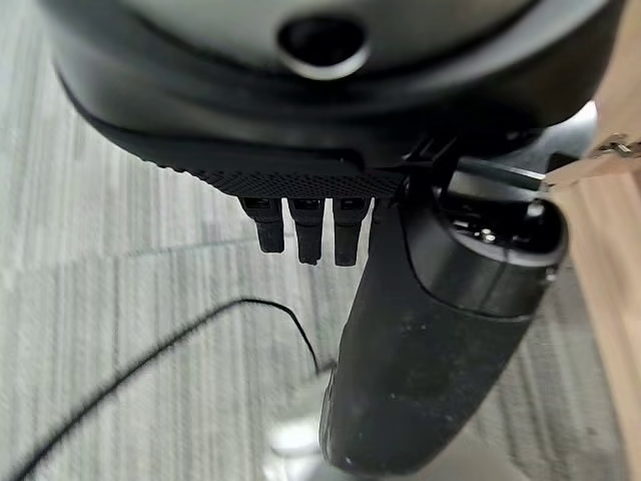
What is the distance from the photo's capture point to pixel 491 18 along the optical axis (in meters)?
0.04

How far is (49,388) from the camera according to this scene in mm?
523

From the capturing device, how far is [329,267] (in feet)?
1.84

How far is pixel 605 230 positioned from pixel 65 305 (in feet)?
3.13

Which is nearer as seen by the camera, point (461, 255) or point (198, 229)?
point (461, 255)

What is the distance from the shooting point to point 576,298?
54.2cm

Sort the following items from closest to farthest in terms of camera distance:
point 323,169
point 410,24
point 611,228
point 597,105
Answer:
1. point 410,24
2. point 323,169
3. point 597,105
4. point 611,228

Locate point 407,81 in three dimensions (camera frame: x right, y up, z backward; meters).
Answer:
(0.012, 0.027, -0.048)

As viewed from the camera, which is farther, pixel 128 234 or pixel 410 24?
pixel 128 234

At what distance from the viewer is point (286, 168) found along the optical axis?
2.61 inches

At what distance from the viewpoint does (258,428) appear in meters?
0.50

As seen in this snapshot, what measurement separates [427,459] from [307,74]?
0.09m

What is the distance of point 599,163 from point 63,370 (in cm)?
98.1

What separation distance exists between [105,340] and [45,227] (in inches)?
10.41

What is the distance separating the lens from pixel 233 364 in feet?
1.73

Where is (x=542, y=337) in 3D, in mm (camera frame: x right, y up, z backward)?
(364, -149, -528)

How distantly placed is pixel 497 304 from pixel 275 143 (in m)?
0.05

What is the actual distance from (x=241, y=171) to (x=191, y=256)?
0.56 m

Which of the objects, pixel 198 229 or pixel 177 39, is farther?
pixel 198 229

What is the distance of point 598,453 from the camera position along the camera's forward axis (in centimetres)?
48.6

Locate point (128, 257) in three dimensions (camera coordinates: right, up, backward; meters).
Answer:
(-0.389, -0.010, -0.576)

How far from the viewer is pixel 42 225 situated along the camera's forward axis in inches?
23.42

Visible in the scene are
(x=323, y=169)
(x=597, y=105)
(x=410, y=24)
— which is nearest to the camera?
(x=410, y=24)
